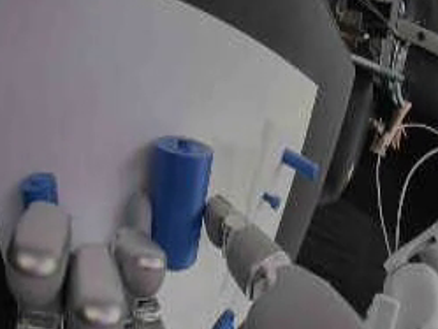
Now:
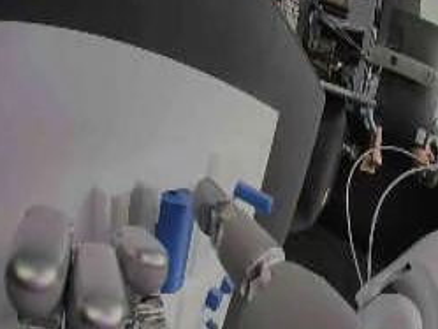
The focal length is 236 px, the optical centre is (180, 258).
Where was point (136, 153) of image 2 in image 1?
[209, 115]
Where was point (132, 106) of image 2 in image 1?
[208, 73]
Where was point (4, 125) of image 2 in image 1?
[109, 78]
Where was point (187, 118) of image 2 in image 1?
[247, 87]
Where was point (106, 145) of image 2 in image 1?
[187, 105]
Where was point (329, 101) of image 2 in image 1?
[358, 74]
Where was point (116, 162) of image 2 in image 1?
[194, 122]
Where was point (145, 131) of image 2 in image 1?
[216, 95]
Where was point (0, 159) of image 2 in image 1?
[104, 108]
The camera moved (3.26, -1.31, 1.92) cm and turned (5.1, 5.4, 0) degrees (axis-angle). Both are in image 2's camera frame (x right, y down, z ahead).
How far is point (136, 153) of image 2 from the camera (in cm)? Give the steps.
Match in image 1: (209, 115)
Lens distortion: too large to triangulate
Estimated depth ≈ 14.0 cm
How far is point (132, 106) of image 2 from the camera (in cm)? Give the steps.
Match in image 1: (208, 73)
Lens distortion: too large to triangulate
Estimated depth ≈ 12.4 cm
